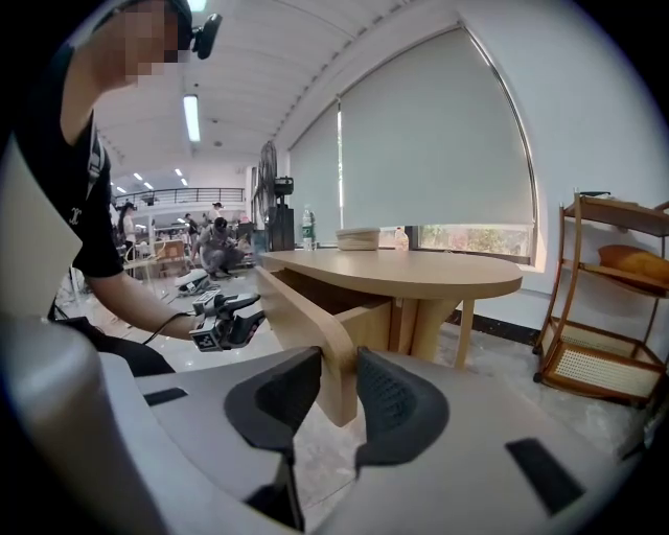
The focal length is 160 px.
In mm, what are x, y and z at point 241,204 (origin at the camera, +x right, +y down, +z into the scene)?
(-5842, -3722, 8387)

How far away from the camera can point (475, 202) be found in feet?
2.874

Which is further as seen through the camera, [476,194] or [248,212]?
[248,212]

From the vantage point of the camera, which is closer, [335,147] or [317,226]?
[335,147]

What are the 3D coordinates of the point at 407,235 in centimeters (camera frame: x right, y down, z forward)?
(64.5, -28.0, 139.7)

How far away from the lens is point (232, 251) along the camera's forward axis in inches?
100.25

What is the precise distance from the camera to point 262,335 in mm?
862

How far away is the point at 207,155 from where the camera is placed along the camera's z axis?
3029mm

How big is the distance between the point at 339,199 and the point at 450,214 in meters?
1.421

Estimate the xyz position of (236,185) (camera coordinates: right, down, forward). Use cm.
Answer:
(-595.9, -470.7, 777.2)

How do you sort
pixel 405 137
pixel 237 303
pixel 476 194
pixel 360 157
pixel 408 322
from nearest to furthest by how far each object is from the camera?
pixel 408 322 → pixel 237 303 → pixel 476 194 → pixel 405 137 → pixel 360 157

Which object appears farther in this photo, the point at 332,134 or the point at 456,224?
the point at 332,134

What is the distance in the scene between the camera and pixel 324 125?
2.117 metres

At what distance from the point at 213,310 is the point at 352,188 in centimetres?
190.8

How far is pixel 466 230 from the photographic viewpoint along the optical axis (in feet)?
3.411

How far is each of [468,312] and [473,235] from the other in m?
0.981

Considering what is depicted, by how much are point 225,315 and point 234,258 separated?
2.888 metres

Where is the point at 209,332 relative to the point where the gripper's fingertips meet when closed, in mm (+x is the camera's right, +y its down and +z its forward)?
(-261, 88, 154)

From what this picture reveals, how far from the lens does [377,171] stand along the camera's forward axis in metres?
1.506

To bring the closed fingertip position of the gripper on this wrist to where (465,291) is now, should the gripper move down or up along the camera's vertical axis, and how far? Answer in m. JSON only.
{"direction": "up", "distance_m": 0.029}

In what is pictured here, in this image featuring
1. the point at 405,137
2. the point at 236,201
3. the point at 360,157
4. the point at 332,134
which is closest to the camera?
the point at 405,137

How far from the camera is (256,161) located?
3.869m

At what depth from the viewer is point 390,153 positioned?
1345 mm

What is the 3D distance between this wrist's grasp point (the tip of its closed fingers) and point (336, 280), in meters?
0.099

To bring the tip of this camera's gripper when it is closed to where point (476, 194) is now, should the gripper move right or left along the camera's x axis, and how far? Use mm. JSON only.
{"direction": "right", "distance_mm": 992}

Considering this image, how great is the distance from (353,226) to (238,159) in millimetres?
4290

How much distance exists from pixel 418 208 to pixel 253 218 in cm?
855.7
